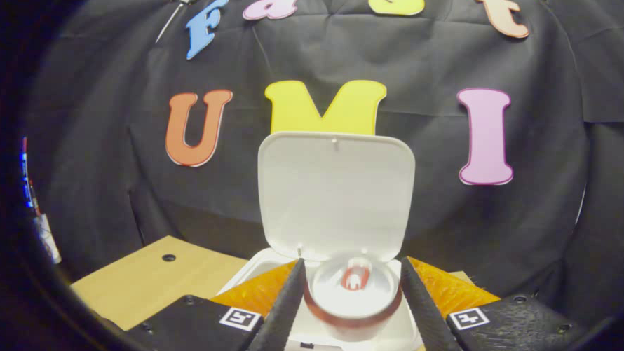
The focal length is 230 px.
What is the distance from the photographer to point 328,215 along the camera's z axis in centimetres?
27.8

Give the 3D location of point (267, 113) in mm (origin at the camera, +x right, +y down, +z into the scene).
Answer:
(-138, -203, 633)

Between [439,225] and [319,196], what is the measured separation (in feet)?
1.435

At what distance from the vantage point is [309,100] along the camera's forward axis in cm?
59.0

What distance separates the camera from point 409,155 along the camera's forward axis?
23.3 cm

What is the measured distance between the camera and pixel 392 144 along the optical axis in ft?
0.774

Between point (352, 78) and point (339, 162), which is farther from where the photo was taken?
point (352, 78)

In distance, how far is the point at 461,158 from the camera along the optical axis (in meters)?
0.478

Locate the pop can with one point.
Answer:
(352,300)

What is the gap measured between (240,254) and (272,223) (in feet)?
1.708

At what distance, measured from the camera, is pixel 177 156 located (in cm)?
73.8

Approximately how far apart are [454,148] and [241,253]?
0.763m

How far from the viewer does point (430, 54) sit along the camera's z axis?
0.485 metres

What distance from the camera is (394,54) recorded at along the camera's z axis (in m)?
0.520

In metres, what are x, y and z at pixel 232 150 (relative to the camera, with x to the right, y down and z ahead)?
(-0.256, -0.084, 0.678)

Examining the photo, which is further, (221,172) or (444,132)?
(221,172)

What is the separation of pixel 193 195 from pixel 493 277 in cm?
108.7

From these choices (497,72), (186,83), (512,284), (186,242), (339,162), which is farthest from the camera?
(186,242)
